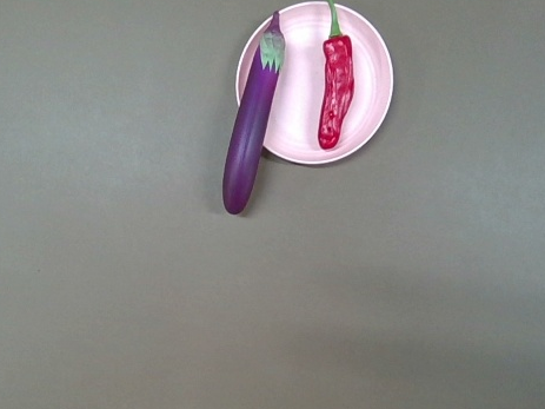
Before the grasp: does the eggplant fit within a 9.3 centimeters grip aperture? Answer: Yes.
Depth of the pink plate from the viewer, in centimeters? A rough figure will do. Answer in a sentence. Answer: It's about 58 centimeters away.
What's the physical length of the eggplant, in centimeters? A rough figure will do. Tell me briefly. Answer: Estimated 25 centimeters.
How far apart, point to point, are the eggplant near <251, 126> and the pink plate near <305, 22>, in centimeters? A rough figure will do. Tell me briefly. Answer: Roughly 16 centimeters in a straight line.
